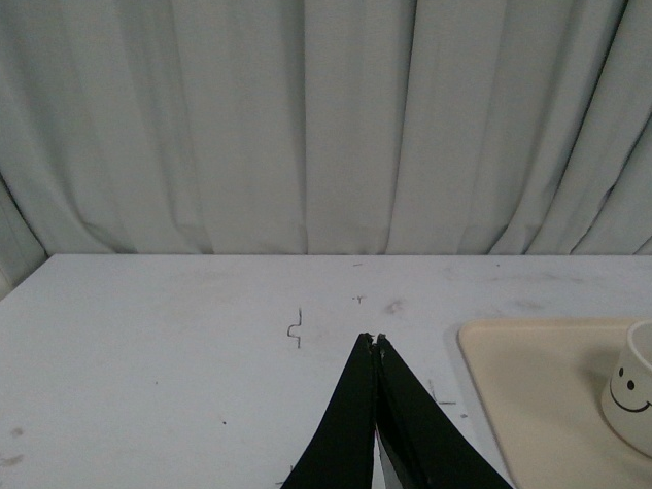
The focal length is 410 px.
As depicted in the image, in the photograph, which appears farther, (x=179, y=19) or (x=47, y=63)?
(x=47, y=63)

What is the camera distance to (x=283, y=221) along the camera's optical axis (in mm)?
579

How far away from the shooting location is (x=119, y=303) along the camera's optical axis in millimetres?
526

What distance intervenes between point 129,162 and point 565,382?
1.827ft

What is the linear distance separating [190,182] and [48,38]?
212 mm

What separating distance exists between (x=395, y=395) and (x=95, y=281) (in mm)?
595

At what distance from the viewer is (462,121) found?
1.610 feet

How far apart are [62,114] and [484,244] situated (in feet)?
1.923

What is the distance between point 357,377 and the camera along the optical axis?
0.266 ft

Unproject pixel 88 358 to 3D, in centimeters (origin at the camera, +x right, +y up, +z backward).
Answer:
(-25.9, -12.4, -44.2)

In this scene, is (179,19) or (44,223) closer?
(179,19)

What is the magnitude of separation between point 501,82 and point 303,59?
0.231 meters

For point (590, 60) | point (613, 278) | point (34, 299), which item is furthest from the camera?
point (613, 278)

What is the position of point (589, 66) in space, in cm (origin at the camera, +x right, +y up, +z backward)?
(29.7, 20.1, -46.1)

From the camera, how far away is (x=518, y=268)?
593 mm

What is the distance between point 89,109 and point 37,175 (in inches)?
4.94

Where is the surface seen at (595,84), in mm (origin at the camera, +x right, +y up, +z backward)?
(315, 186, -478)

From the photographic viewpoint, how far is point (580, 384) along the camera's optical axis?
1.331 feet

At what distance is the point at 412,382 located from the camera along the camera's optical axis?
8.1 cm

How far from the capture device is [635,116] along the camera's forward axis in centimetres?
47.8

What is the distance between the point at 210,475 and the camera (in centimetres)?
32.9

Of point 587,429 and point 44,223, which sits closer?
point 587,429

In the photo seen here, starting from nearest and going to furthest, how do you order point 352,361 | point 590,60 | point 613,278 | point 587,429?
point 352,361 → point 587,429 → point 590,60 → point 613,278
